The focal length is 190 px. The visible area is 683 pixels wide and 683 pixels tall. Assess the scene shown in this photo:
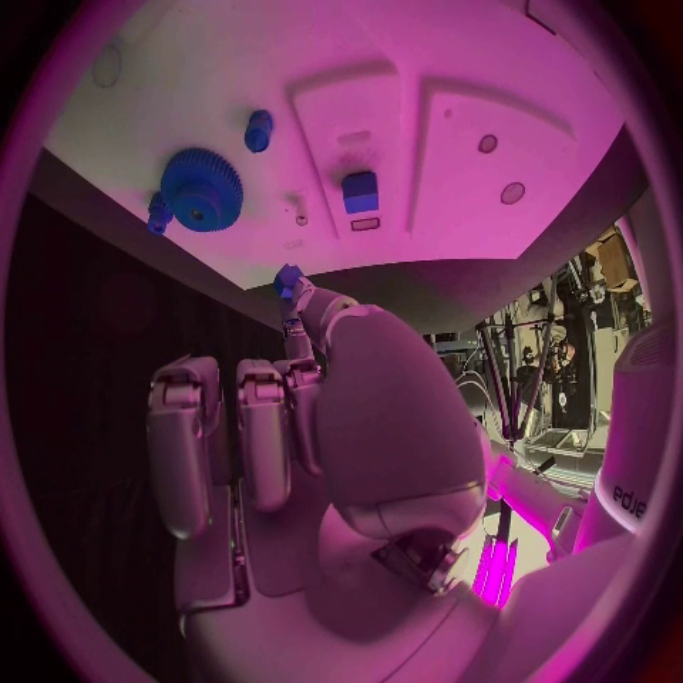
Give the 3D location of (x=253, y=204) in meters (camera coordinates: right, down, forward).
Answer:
(-0.065, -0.087, 0.129)

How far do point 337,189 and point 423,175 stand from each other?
0.195 ft

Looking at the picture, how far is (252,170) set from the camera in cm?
10.1

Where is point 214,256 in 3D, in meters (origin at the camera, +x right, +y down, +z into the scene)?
(-0.139, -0.076, 0.183)

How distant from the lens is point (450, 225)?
0.15 metres

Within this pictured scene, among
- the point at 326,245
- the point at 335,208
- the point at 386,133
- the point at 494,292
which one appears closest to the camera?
the point at 386,133

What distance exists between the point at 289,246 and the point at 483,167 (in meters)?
0.18

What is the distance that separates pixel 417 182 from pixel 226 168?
128mm

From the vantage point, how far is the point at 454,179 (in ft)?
0.34

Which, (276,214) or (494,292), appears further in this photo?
(494,292)

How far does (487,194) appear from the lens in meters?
0.10

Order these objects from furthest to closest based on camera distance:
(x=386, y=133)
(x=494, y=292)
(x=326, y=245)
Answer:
(x=494, y=292), (x=326, y=245), (x=386, y=133)

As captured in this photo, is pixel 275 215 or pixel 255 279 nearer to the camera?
pixel 275 215

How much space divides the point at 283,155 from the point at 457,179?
118 mm

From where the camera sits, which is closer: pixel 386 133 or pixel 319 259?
pixel 386 133

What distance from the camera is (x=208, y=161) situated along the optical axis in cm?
8.1

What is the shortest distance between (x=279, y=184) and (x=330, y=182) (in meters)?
0.04

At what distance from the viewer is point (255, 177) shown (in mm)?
106

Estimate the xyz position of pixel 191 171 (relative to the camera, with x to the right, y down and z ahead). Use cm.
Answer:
(-8.9, -8.4, 8.0)

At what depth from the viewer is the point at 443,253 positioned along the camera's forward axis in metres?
0.19

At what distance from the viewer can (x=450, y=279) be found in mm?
256

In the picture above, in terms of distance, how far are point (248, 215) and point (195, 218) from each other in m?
0.05

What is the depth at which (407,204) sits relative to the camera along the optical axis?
13.2 cm
